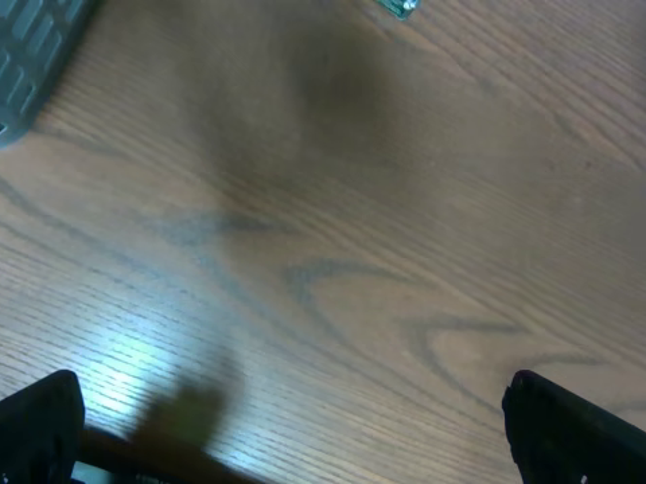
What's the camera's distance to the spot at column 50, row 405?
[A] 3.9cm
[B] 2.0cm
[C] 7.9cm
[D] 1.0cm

C

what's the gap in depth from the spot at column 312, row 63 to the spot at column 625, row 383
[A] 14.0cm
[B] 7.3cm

B

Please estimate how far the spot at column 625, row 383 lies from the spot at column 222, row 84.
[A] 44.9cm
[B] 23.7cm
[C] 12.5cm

A

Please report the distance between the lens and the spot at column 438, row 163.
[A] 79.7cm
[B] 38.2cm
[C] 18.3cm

B

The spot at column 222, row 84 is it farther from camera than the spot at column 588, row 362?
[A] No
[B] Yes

A

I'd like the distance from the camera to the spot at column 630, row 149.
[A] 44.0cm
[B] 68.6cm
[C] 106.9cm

A

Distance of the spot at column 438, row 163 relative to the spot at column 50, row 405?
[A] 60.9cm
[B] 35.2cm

B

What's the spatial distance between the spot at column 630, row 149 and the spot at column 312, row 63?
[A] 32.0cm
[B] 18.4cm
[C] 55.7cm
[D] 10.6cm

A

